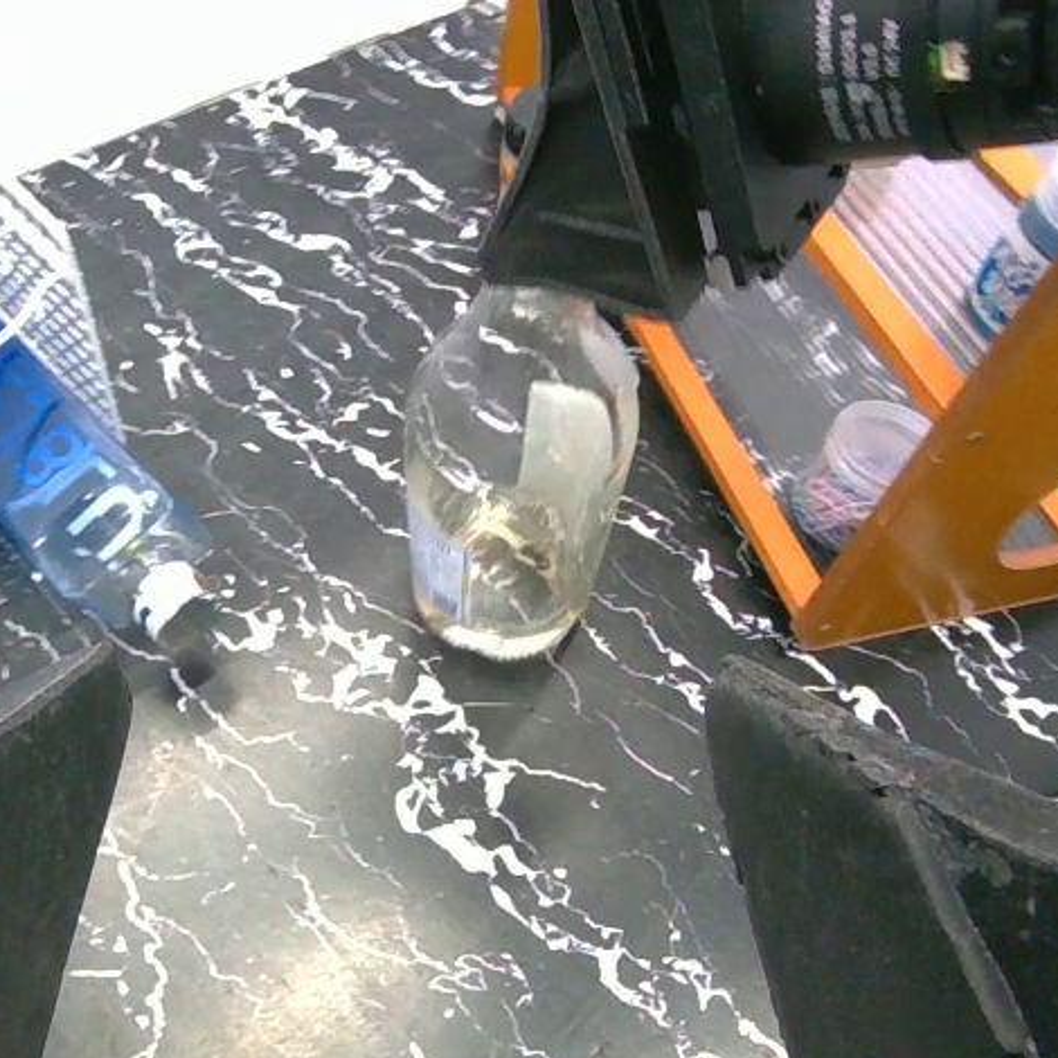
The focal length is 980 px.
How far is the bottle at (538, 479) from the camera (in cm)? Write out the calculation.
True size: about 8.4 cm
Edge pixels: (405, 441), (615, 501)
Size in pixels = sqrt((615 - 405)^2 + (501 - 441)^2) = 218 px
Depth = focal length * true size / size in pixels = 980 * 8.4 / 218 = 37.8 cm
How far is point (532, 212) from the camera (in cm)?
27.0
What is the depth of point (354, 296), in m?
0.605
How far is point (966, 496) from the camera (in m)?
0.391
